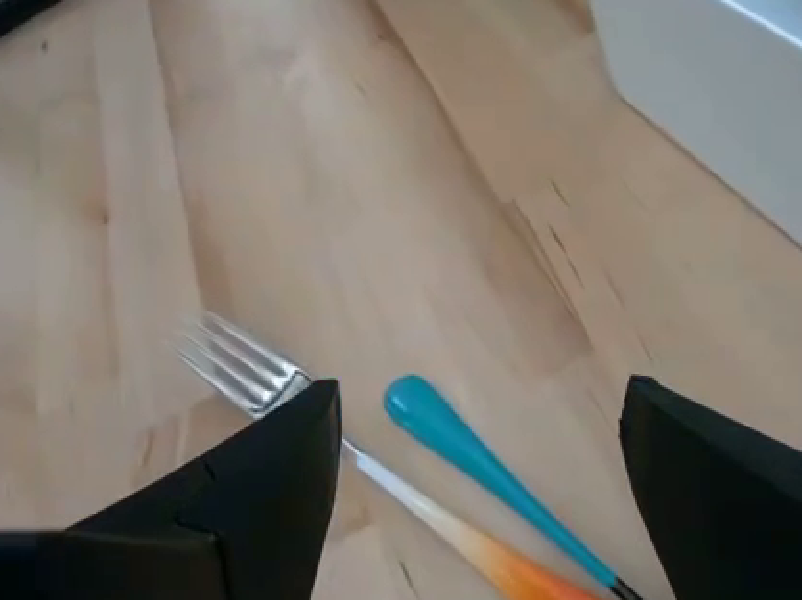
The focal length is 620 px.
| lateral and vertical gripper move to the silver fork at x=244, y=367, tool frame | left by 9 cm, down by 6 cm |
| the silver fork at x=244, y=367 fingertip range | 17 cm |
